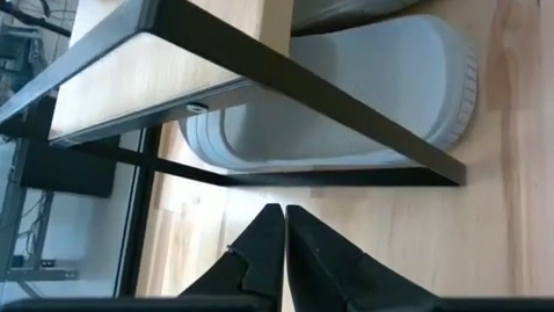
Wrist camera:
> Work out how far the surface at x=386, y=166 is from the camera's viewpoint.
21.6 centimeters.
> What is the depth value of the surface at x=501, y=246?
17.2 centimeters.
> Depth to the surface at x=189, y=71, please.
13.4 centimeters.
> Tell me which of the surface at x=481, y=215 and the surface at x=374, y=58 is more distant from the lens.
The surface at x=374, y=58.
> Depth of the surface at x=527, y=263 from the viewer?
16.5 centimeters.
